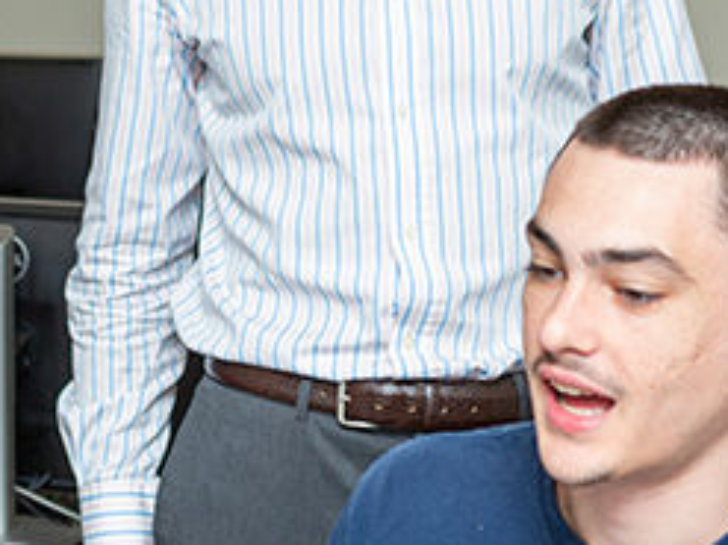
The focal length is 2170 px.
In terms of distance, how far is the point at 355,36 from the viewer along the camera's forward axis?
5.75 feet

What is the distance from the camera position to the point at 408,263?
1743 millimetres

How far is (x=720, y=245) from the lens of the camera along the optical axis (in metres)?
1.44

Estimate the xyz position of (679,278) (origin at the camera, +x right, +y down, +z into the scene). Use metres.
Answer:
(0.20, 0.00, 1.42)

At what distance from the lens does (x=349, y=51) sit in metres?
1.75

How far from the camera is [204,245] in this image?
188 centimetres

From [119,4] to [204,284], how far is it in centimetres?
25

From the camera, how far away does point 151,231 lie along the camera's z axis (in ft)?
6.11

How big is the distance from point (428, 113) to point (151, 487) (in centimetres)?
41

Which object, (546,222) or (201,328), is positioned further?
(201,328)

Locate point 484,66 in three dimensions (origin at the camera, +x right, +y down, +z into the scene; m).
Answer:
(0.10, -0.17, 1.75)

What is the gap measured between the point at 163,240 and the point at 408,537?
1.60ft

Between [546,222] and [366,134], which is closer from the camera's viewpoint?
[546,222]

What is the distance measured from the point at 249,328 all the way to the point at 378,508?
346 mm

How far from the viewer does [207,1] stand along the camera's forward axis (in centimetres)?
178

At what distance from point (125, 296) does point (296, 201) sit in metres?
0.20

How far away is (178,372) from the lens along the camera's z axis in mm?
1920

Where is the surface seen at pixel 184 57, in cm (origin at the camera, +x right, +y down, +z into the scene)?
(-15, -18, 183)

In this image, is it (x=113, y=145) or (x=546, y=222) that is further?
(x=113, y=145)

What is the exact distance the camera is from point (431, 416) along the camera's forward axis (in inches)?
70.0

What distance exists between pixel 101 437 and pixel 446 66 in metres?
0.44
